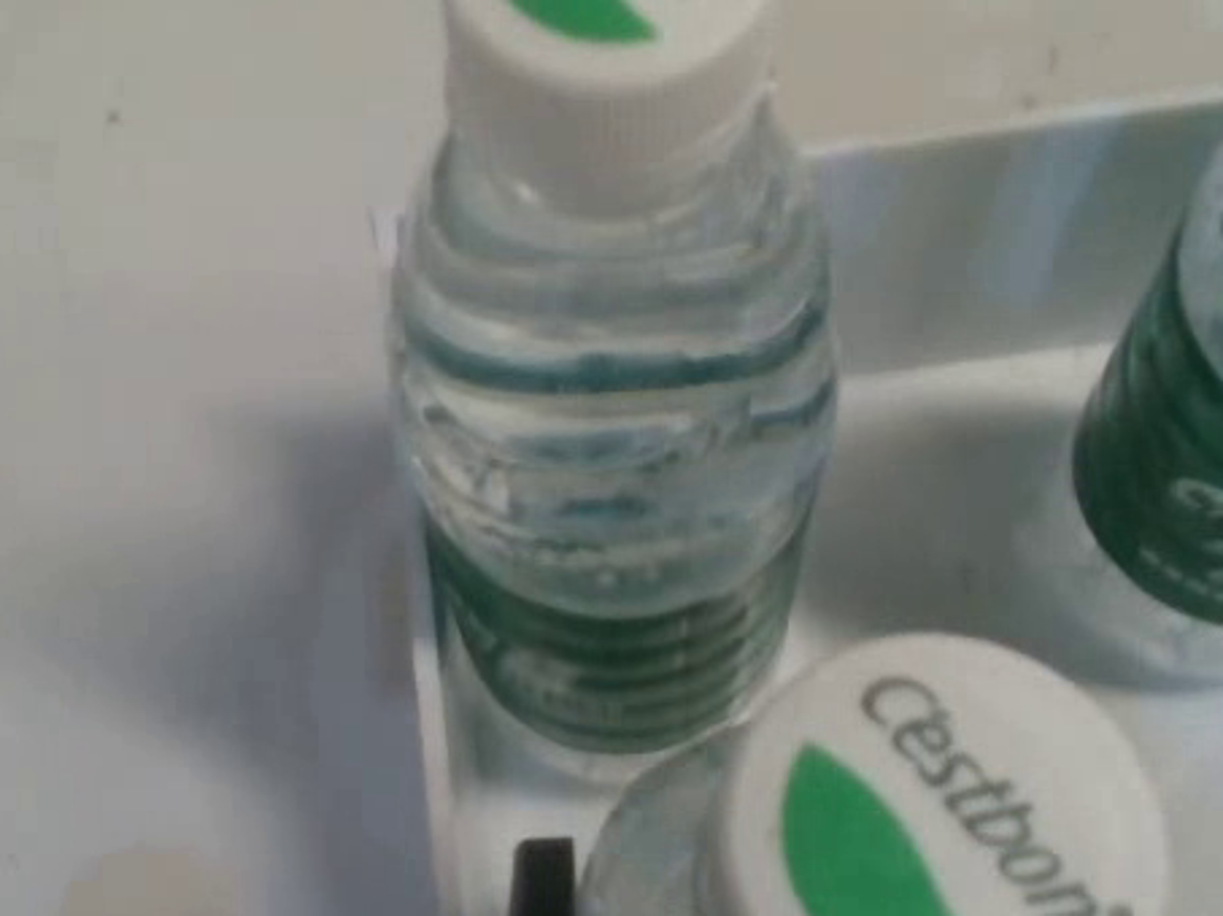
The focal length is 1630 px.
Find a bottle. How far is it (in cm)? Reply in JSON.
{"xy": [614, 347], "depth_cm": 18.5}
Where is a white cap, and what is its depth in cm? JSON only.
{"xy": [595, 95], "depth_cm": 15.0}
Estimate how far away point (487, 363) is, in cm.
19.1
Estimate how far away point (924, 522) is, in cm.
33.3
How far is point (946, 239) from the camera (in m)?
0.302
